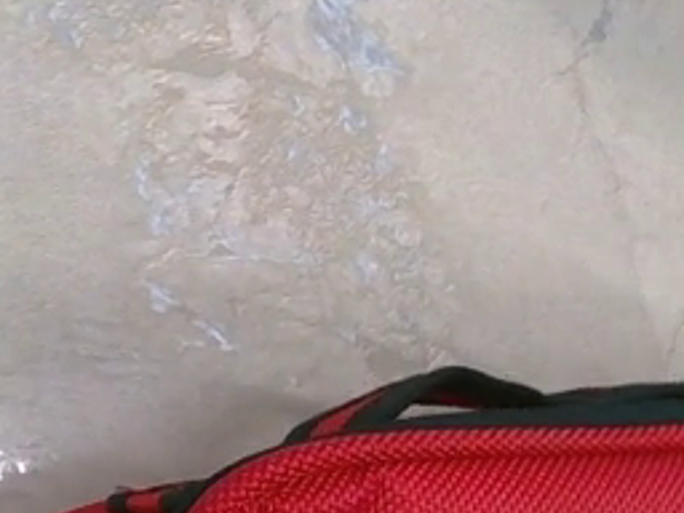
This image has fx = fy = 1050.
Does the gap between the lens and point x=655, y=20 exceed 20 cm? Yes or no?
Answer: yes
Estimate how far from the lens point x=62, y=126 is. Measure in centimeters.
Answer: Relative to the camera, point x=62, y=126 sits at a depth of 23.9 cm.
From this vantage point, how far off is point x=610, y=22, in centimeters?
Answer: Point x=610, y=22 appears at a camera distance of 35.5 cm.
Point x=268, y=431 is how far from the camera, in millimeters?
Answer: In this image, the depth of point x=268, y=431 is roughly 251 mm.
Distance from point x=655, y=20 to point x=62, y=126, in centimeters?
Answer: The distance of point x=62, y=126 from point x=655, y=20 is about 21.6 cm.
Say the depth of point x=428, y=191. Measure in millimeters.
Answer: From where the picture was taken, point x=428, y=191 is about 297 mm away.
